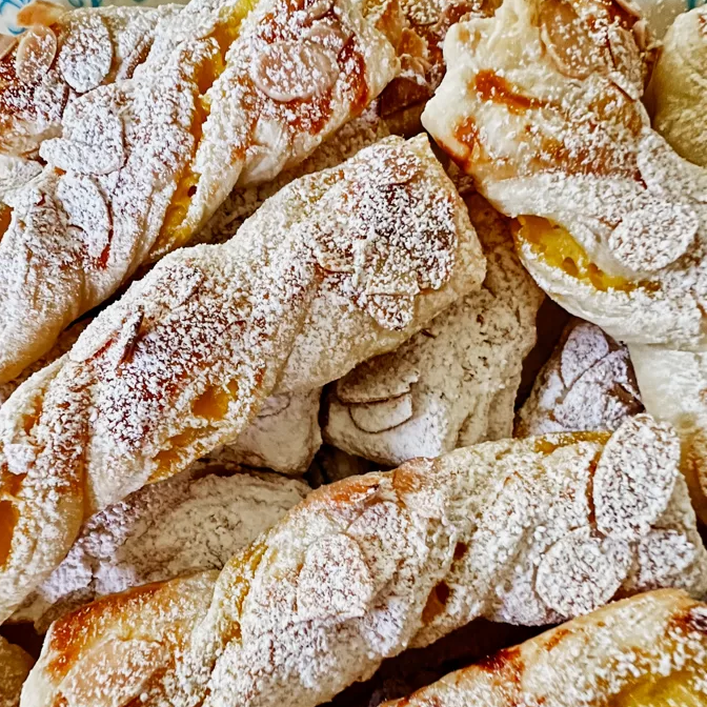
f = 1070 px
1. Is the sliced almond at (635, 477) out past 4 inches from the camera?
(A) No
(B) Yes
B
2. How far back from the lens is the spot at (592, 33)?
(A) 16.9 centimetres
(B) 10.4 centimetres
A
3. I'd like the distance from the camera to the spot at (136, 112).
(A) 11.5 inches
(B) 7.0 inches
B
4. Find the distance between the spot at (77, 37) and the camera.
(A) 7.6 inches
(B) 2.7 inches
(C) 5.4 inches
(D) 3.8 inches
A
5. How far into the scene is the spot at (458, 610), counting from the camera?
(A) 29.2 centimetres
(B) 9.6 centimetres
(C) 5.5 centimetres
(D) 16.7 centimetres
D
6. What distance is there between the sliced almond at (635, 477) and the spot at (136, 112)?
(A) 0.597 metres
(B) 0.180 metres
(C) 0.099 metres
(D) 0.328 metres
C
